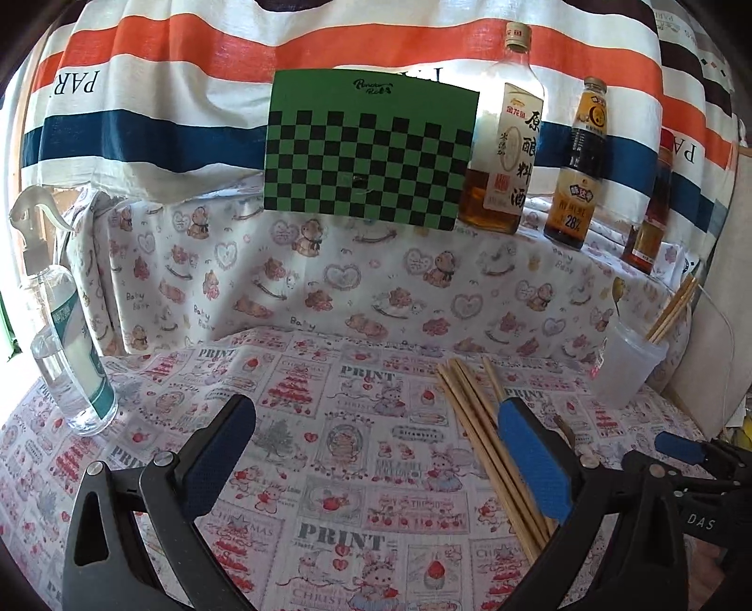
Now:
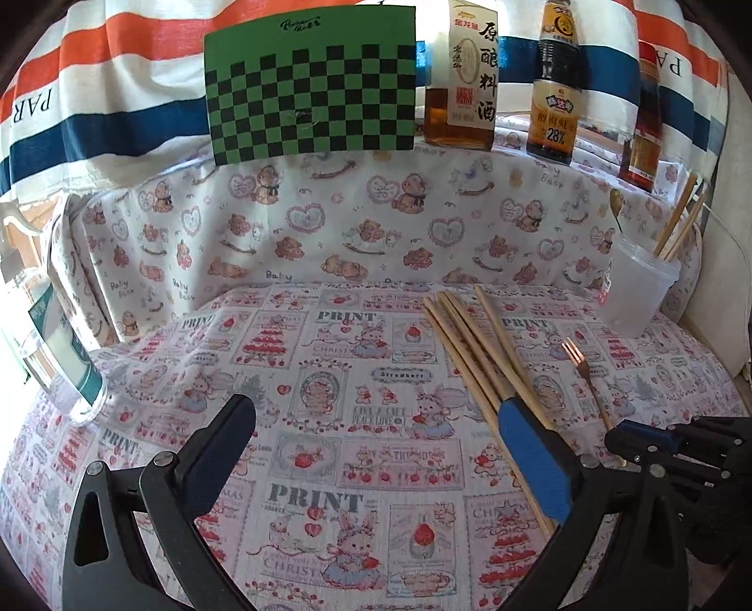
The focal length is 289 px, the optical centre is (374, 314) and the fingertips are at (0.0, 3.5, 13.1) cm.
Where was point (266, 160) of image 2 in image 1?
[314, 214]
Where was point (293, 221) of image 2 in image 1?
[330, 277]
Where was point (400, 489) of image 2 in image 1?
[416, 532]
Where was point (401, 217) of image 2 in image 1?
[429, 289]
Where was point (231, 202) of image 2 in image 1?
[271, 246]
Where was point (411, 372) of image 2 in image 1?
[426, 432]
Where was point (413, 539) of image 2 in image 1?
[427, 573]
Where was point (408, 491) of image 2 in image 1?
[423, 534]
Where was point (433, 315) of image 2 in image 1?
[445, 380]
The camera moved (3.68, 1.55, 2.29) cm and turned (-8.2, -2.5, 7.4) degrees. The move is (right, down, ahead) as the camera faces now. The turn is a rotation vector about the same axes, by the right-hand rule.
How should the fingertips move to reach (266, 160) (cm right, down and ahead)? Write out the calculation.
Same point in image 1: (314, 214)
Lens distortion: too large to triangulate
Estimated depth ~ 22.2 cm
Right of the camera ~ -9.8 cm
Down from the camera ~ -13.9 cm
From the fingertips = (right, down, depth) - fingertips = (-9.8, -13.9, 22.2) - (0.0, 3.5, 13.1) = (-9.8, -17.4, 9.1) cm
Is that point where the fingertips would close? no
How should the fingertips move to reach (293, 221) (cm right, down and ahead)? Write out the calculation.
Same point in image 1: (330, 277)
Lens distortion: too large to triangulate
Estimated depth ~ 25.6 cm
Right of the camera ~ -7.6 cm
Down from the camera ~ -8.7 cm
From the fingertips = (right, down, depth) - fingertips = (-7.6, -8.7, 25.6) - (0.0, 3.5, 13.1) = (-7.6, -12.2, 12.5) cm
Is that point where the fingertips would close? no
